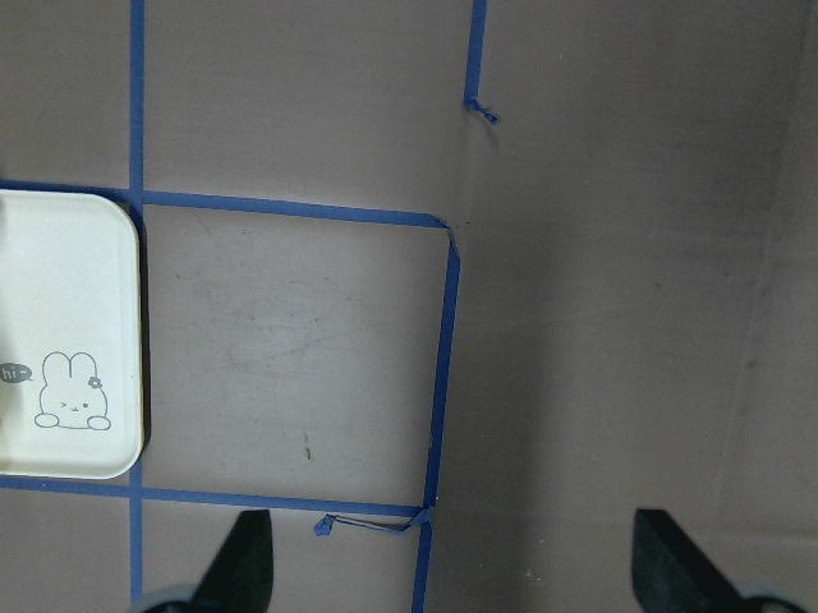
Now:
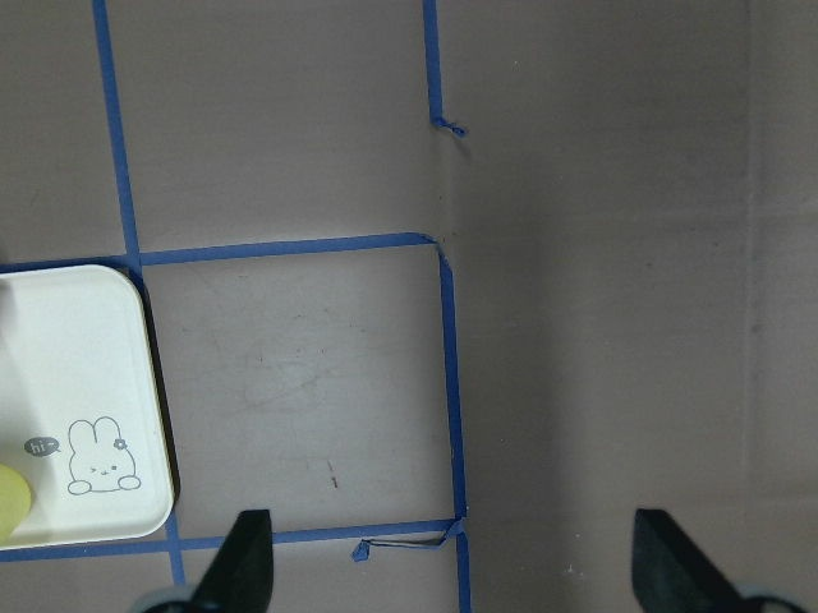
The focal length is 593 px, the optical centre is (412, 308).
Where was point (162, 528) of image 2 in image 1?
[126, 473]
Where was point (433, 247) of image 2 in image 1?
[446, 232]
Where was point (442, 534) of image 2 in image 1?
[408, 520]
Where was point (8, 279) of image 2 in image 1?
[3, 195]
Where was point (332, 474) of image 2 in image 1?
[307, 445]
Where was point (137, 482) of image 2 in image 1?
[107, 423]
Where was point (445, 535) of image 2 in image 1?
[410, 522]
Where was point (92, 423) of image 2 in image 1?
[69, 357]
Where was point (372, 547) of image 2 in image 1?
[336, 523]
